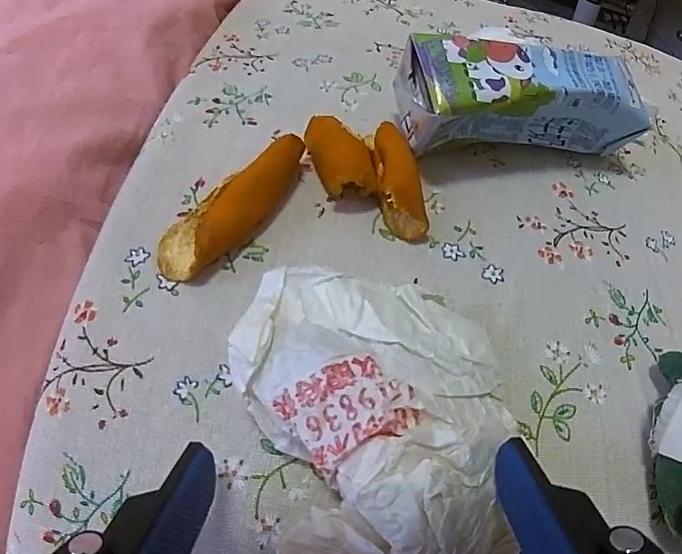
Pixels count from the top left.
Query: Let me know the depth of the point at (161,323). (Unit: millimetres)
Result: I'd estimate 155mm.
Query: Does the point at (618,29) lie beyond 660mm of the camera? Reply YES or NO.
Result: YES
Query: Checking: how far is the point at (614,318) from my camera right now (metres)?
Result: 0.167m.
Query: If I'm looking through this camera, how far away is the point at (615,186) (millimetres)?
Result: The point at (615,186) sits about 215mm away.
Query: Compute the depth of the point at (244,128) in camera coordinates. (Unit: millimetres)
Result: About 218mm from the camera.
